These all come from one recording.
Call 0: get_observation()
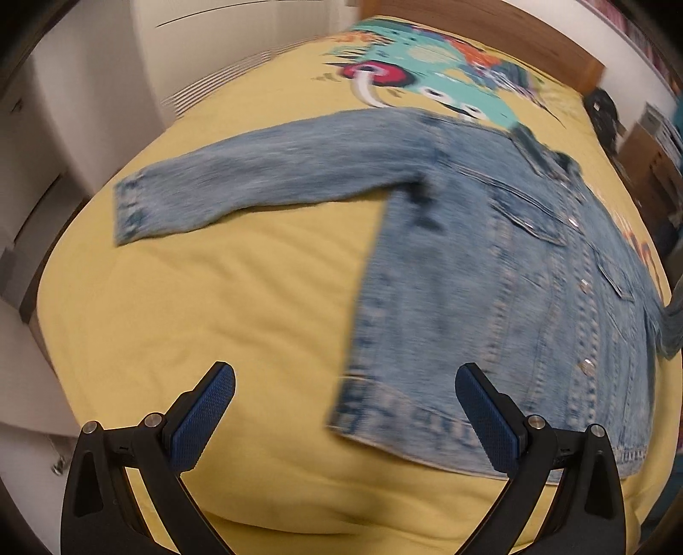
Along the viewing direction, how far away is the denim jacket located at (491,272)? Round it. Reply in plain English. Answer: The denim jacket located at (491,272) sits 0.21m from the camera.
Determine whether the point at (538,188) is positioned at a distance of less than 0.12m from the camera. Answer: no
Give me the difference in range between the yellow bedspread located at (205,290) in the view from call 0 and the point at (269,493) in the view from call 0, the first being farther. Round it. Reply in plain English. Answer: Relative to the point at (269,493) in the view from call 0, the yellow bedspread located at (205,290) in the view from call 0 is further back by 0.07m.
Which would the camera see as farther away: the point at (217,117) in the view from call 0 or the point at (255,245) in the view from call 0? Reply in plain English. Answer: Depth comparison of the point at (217,117) in the view from call 0 and the point at (255,245) in the view from call 0: the farther is the point at (217,117) in the view from call 0.
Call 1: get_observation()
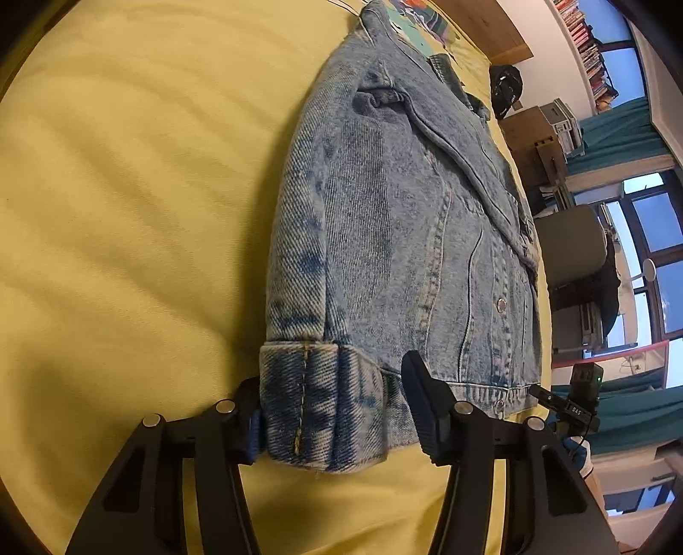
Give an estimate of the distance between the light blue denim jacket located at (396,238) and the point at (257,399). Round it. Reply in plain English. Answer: The 3D distance between the light blue denim jacket located at (396,238) and the point at (257,399) comes to 0.12m.
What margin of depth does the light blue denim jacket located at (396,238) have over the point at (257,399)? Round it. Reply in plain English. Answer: The light blue denim jacket located at (396,238) is farther from the camera than the point at (257,399) by 0.07m.
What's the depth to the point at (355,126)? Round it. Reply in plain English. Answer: Along the camera's viewing axis, the point at (355,126) is 0.15m out.
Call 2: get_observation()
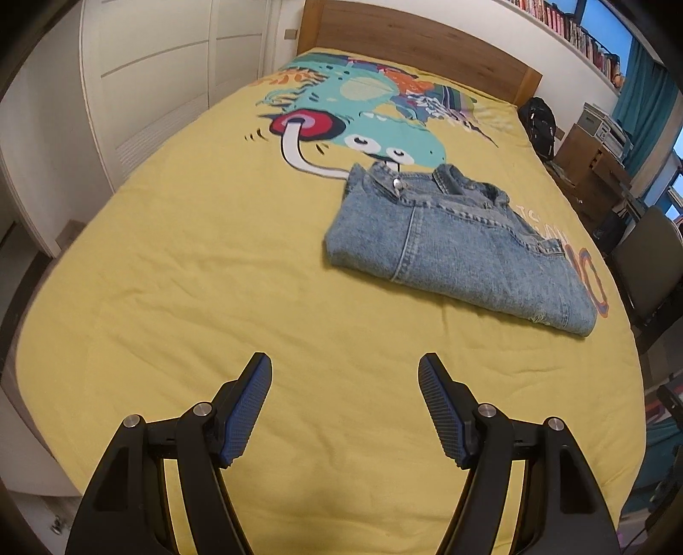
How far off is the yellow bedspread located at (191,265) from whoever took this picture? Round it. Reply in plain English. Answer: The camera is separated from the yellow bedspread located at (191,265) by 0.30m.
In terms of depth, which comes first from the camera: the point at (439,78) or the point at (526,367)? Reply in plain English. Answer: For the point at (439,78) versus the point at (526,367), closer to the camera is the point at (526,367).
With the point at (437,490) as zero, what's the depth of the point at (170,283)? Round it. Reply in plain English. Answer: In this image, the point at (170,283) is behind the point at (437,490) by roughly 0.08m.
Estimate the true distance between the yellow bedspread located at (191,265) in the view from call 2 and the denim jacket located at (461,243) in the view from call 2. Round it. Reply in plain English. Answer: The actual distance between the yellow bedspread located at (191,265) in the view from call 2 and the denim jacket located at (461,243) in the view from call 2 is close to 0.37m.
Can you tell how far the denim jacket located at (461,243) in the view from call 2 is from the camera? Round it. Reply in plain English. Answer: The denim jacket located at (461,243) in the view from call 2 sits 0.34m from the camera.
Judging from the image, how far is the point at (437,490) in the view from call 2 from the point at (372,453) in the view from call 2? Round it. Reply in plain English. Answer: The real-world distance between the point at (437,490) in the view from call 2 and the point at (372,453) in the view from call 2 is approximately 0.09m.
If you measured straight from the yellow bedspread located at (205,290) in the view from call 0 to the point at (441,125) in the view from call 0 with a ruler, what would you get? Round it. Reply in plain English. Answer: The yellow bedspread located at (205,290) in the view from call 0 and the point at (441,125) in the view from call 0 are 0.38m apart.
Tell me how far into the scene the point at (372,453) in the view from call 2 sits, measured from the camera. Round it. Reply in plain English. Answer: The image puts the point at (372,453) in the view from call 2 at a depth of 0.22m.
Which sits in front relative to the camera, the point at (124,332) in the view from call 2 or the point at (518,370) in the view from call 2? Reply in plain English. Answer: Looking at the point at (124,332) in the view from call 2 and the point at (518,370) in the view from call 2, the camera sits closer to the point at (124,332) in the view from call 2.
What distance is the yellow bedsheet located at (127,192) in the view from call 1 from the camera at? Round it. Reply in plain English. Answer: Measured from the camera, the yellow bedsheet located at (127,192) in the view from call 1 is 0.08m away.
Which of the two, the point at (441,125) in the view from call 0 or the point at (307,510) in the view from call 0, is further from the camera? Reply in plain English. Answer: Between the point at (441,125) in the view from call 0 and the point at (307,510) in the view from call 0, the object deeper in the scene is the point at (441,125) in the view from call 0.
